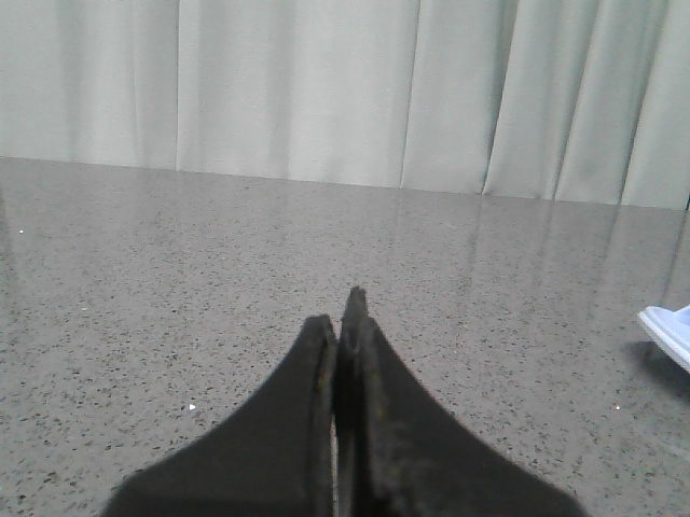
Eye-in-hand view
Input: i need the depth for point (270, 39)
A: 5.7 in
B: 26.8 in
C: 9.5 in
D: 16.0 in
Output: B
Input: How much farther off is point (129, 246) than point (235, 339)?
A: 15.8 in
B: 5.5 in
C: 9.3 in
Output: B
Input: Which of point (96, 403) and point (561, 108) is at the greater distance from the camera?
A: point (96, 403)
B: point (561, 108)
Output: B
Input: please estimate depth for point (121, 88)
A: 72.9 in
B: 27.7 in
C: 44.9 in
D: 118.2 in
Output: B
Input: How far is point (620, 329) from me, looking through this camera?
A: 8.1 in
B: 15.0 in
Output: B
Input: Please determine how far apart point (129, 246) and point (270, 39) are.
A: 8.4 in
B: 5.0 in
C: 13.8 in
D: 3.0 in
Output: C
